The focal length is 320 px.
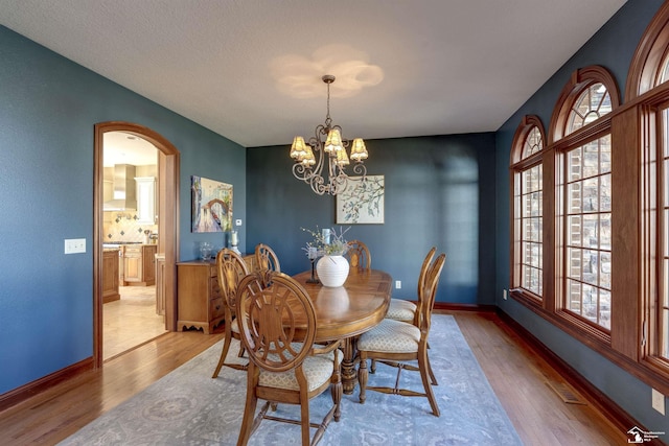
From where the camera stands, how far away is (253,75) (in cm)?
292

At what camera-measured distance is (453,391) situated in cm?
246

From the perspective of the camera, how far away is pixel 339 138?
9.18 ft

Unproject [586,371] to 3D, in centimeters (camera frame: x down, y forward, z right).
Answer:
(112, 242, 191)

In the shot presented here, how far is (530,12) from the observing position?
81.2 inches

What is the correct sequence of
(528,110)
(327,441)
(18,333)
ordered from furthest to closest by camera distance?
(528,110), (18,333), (327,441)

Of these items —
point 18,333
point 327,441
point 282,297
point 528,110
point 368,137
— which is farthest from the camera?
point 368,137

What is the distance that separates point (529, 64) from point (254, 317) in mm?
3007

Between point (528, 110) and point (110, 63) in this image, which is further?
point (528, 110)

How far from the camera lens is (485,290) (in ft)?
15.7

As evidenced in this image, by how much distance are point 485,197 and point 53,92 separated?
16.7 feet

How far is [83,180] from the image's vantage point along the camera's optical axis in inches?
111

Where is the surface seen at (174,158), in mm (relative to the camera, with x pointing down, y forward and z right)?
(-801, 3951, -1982)

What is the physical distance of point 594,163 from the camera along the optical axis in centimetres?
254

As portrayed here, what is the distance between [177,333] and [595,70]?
15.6ft

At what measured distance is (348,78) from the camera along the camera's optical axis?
296 cm

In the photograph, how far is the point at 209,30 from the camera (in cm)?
225

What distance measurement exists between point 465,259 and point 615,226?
278 centimetres

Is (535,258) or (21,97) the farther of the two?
(535,258)

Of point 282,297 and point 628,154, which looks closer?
point 282,297

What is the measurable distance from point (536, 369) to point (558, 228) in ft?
4.25

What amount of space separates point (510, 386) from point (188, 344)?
10.3 ft

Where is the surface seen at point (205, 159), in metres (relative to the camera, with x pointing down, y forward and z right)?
(-0.91, 4.55, -1.84)
